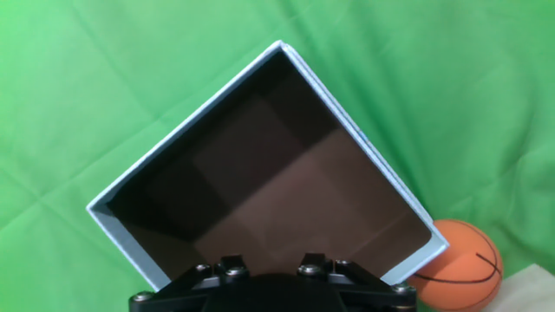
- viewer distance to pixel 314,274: 13 cm
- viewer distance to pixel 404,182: 28 cm
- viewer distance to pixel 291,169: 29 cm
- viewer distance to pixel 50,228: 31 cm
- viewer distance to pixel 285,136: 28 cm
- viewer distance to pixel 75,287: 31 cm
